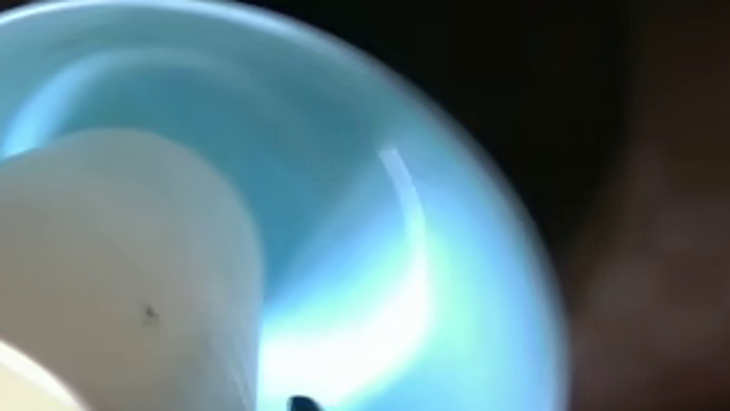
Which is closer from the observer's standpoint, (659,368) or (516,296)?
(516,296)

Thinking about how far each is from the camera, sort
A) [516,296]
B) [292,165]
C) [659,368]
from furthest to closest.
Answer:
[659,368] → [292,165] → [516,296]

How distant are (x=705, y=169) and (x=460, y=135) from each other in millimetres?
44

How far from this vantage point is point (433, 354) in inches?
5.80

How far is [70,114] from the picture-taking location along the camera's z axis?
139 millimetres

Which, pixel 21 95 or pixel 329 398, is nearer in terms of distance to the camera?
pixel 21 95

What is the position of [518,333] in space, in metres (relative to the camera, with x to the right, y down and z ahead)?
(0.023, 0.020, 0.123)

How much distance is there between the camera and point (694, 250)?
156mm

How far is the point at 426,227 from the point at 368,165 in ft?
0.053

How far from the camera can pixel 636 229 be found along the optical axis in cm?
15.5

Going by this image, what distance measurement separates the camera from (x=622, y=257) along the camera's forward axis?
157 millimetres

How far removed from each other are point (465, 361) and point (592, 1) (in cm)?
6.6

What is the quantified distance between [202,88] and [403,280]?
5.4cm

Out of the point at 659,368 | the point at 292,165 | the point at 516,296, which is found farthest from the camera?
the point at 659,368

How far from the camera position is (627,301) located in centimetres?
16.1

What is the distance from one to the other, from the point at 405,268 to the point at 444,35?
4.5 centimetres

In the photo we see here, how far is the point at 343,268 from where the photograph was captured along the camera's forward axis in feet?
0.505

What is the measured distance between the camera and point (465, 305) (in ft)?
0.461

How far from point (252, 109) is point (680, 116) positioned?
77 millimetres

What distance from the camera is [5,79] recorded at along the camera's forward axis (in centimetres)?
12.0

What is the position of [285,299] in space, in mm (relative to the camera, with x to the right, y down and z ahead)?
(-17, 19, 156)

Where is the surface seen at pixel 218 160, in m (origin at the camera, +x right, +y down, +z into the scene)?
(-0.029, -0.009, 0.146)

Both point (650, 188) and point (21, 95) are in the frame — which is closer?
point (21, 95)
